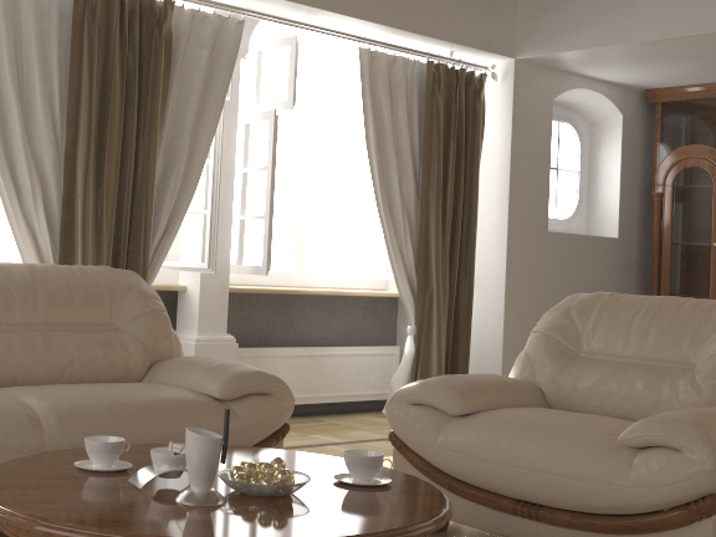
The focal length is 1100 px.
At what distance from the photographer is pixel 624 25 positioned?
638 centimetres

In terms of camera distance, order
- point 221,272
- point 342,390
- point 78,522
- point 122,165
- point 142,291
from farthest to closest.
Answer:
point 342,390 > point 221,272 > point 122,165 > point 142,291 > point 78,522

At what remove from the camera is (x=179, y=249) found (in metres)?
6.28

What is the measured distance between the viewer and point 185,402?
3.83m

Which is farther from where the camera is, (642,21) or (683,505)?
(642,21)

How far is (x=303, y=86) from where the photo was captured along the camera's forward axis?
707cm

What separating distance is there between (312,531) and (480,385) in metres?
1.82

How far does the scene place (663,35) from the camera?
6.21m

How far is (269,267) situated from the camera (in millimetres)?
6042

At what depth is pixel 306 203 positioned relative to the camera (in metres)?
7.10

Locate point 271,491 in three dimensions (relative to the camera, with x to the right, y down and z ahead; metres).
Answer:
(-0.20, 0.52, 2.58)

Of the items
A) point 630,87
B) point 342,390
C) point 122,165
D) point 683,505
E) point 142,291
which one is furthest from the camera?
point 630,87

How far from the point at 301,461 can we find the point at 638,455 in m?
1.04

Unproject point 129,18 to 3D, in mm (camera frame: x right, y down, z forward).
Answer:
(-1077, -1184, 5103)

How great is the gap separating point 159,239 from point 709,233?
3971 mm

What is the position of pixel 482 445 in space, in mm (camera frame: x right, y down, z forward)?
(414, 591, 3765)

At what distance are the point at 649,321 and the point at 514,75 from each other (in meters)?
3.16

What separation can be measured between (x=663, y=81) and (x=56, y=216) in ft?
14.4

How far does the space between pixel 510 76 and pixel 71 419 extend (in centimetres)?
428

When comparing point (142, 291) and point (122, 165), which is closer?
point (142, 291)

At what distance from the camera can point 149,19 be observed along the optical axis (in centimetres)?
516

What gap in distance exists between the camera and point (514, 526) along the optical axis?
12.2 ft

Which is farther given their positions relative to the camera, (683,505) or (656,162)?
(656,162)
